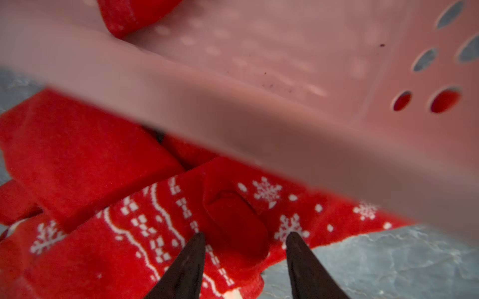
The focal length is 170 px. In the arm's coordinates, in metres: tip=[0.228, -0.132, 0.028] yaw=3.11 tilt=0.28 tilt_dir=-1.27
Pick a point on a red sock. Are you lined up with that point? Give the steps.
Red sock: at (233, 225)
Spot straight below the gripper: (241, 242)
Gap right in the picture ≈ -0.004 m
Gap up in the picture ≈ 0.015 m
Picture right, in the arm's axes = (cos(yaw), sin(yaw)) = (cos(3.11), sin(3.11)) = (-1.000, 0.032)
Picture up, in the arm's axes = (-sin(yaw), cos(yaw)) = (-0.032, -1.000)
Move = gap right × picture right + gap up × picture up = -0.004 × (-1.000, 0.032) + 0.015 × (-0.032, -1.000) = (0.004, -0.015) m
Target = tip + move = (0.228, -0.132) + (0.004, -0.015) = (0.232, -0.147) m
Length of the move = √(0.004² + (-0.015)²) = 0.016 m
Lined up (within 0.02 m)? 0.016 < 0.02, so yes
